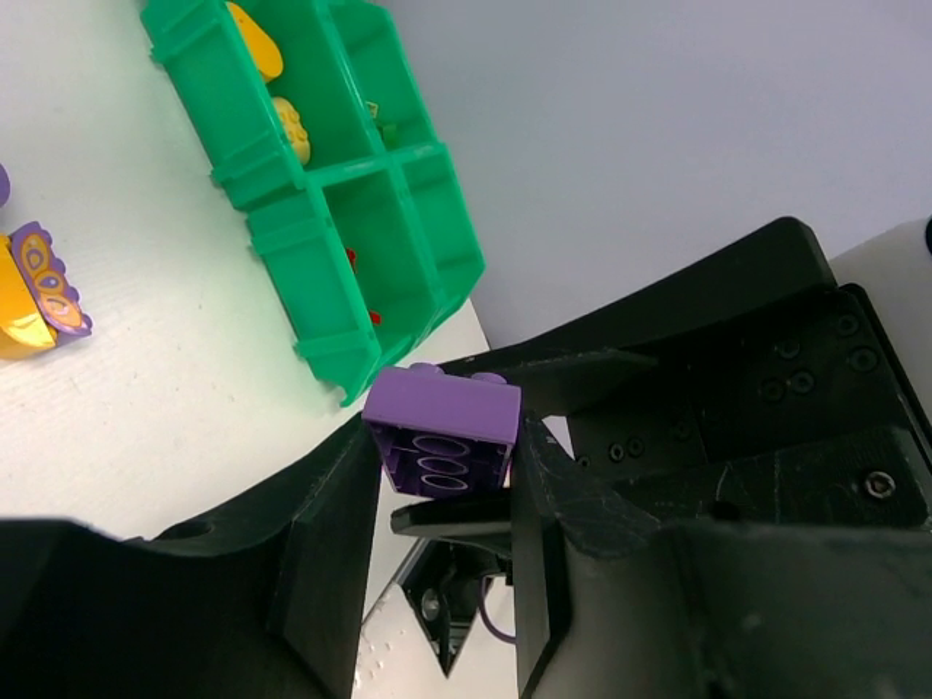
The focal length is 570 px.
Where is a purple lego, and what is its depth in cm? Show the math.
Location: (444, 430)
Opposite edges: (366, 421), (512, 443)
Size in pixels = sqrt((512 - 366)**2 + (443 - 421)**2) = 148 px
Real size ~ 3.0 cm
Distance from the camera = focal length * real size / size in pixels = 570 * 3.0 / 148 = 11.6 cm
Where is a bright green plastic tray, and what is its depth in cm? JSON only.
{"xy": [380, 200], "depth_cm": 49.9}
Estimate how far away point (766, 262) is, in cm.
14.5
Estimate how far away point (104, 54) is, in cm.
36.9
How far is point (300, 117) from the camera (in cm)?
49.4
